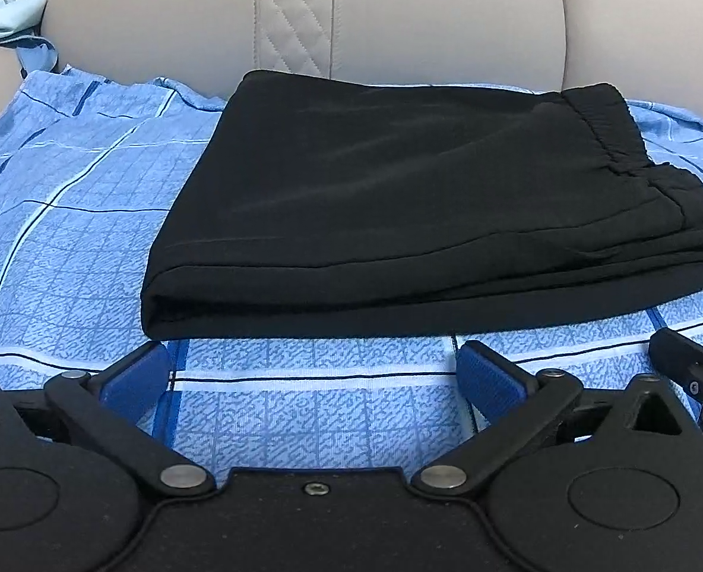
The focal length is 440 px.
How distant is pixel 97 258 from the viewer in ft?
0.658

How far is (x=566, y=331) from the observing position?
17.7 centimetres

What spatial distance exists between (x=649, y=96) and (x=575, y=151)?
0.364 metres

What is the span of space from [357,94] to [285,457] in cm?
27.5

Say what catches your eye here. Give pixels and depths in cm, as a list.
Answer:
- black pants (378, 199): 20.7 cm
- gathered elastic waistband (610, 128): 26.3 cm
- blue checked sheet (22, 235): 20.7 cm
- beige leather sofa (176, 3): 39.8 cm

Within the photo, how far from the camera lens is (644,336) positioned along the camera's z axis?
0.566 ft

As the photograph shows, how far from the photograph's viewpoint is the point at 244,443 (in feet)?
0.461

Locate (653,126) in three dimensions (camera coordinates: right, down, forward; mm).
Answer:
(384, -184, 434)

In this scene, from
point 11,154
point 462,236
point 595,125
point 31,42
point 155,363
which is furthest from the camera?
point 31,42

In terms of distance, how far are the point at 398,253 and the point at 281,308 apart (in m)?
0.052

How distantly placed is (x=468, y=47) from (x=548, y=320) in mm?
383

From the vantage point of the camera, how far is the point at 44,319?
0.168m

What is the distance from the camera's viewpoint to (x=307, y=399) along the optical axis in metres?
0.154

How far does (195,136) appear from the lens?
328mm

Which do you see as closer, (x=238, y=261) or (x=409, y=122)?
(x=238, y=261)

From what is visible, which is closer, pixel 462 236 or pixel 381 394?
pixel 381 394

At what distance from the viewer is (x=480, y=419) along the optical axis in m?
0.147

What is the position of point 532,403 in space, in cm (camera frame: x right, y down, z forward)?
(3.8, 2.5, 8.6)
